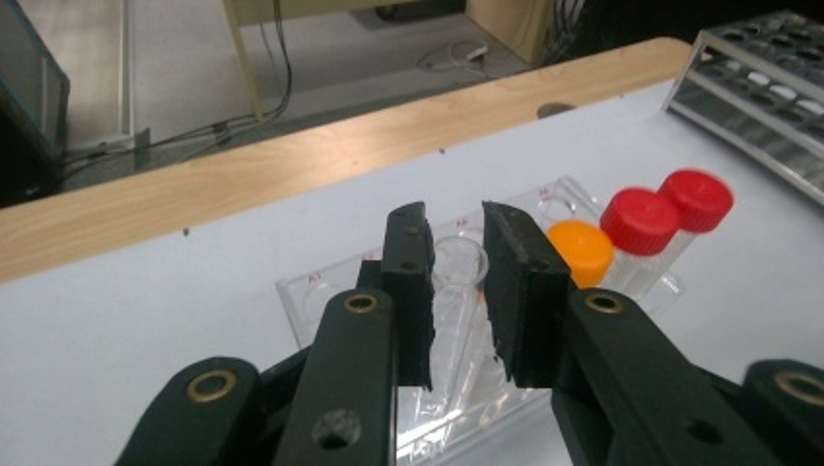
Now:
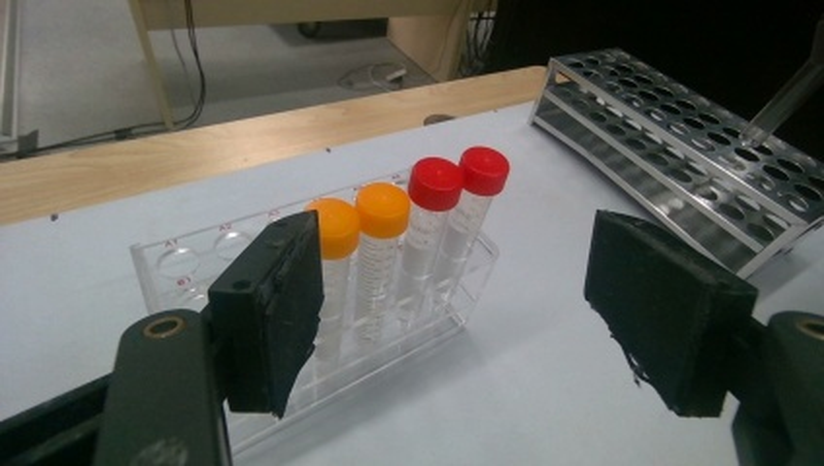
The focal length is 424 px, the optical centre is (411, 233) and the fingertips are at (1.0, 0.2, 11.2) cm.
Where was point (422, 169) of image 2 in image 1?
[625, 205]
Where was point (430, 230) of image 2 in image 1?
[623, 273]
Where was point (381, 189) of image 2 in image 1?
[575, 229]
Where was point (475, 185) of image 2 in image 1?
[689, 222]
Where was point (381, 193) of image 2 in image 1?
[576, 234]
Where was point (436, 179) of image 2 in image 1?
[645, 218]
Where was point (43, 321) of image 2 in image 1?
[187, 341]
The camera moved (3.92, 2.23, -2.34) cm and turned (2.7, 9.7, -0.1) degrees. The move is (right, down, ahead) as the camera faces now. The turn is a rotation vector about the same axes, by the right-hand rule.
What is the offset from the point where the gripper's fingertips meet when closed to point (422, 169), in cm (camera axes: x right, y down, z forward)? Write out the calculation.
In image 1: (625, 205)
Lens distortion: small
Without the rotation = (625, 205) rotated by (-2.7, -9.7, 0.1) degrees = (541, 227)
Disparity in x = 541 - 422 = 119 px
Pixels from centre = 541 - 411 = 130 px
Depth = (focal length * move right - pixels from centre * move ahead) / disparity = (424 * 3.92 - 130 * (-2.34)) / 119 = (1662.08 - (-304.2)) / 119 = 1966.28 / 119 = 16.5 cm
Right of the camera = (x - centre x) * depth / focal length = (422 - 411) * 16.5 / 424 = 0.4 cm
Down from the camera = (y - centre y) * depth / focal length = (169 - 233) * 16.5 / 424 = -2.5 cm
Offset = (right, down, depth) - fingertips = (0.4, -2.5, 16.5) - (1.0, 0.2, 11.2) = (-0.6, -2.7, 5.3) cm
If I closed now, would that point be between the fingertips? no
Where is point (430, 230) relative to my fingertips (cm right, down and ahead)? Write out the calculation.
In image 1: (623, 273)
Lens distortion: small
Without the rotation = (623, 273) rotated by (-2.7, -9.7, 0.1) degrees = (540, 290)
Disparity in x = 540 - 430 = 110 px
Pixels from centre = 540 - 411 = 129 px
Depth = (focal length * move right - pixels from centre * move ahead) / disparity = (424 * 3.92 - 129 * (-2.34)) / 110 = (1662.08 - (-301.86)) / 110 = 1963.94 / 110 = 17.9 cm
Right of the camera = (x - centre x) * depth / focal length = (430 - 411) * 17.9 / 424 = 0.8 cm
Down from the camera = (y - centre y) * depth / focal length = (230 - 233) * 17.9 / 424 = -0.1 cm
Offset = (right, down, depth) - fingertips = (0.8, -0.1, 17.9) - (1.0, 0.2, 11.2) = (-0.2, -0.3, 6.7) cm
If I closed now, would that point be between the fingertips? no
